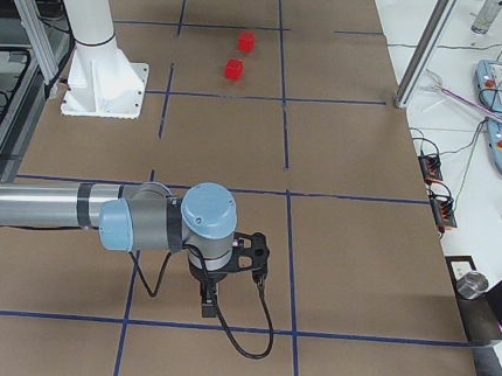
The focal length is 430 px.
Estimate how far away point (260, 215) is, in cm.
119.7
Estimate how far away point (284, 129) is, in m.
1.394
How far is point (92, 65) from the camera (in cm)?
133.0
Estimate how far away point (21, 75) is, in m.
2.627
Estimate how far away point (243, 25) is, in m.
1.714
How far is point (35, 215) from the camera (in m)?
0.724
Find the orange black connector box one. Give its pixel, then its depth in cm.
(430, 164), 138.5 cm
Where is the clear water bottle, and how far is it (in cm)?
(492, 7), 178.2 cm
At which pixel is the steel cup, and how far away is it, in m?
(472, 285), 1.089 m
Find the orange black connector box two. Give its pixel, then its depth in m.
(441, 204), 1.295 m
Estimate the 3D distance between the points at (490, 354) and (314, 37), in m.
1.223
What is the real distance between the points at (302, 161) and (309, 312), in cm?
47.9
